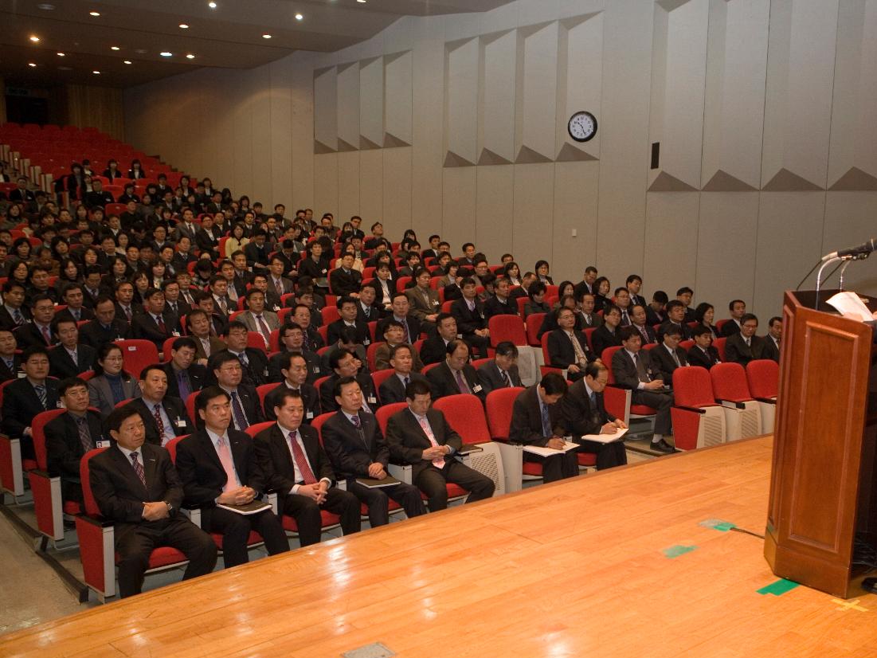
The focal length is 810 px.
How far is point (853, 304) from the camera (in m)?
2.131
